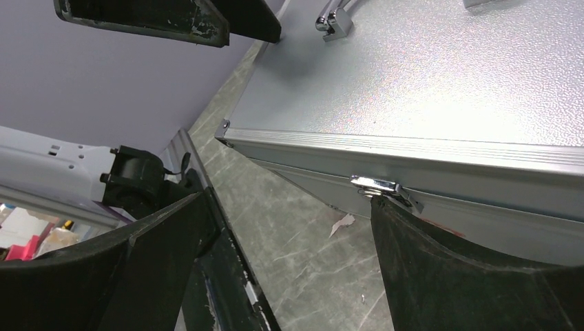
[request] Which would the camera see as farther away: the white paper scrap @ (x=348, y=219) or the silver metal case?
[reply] The white paper scrap.
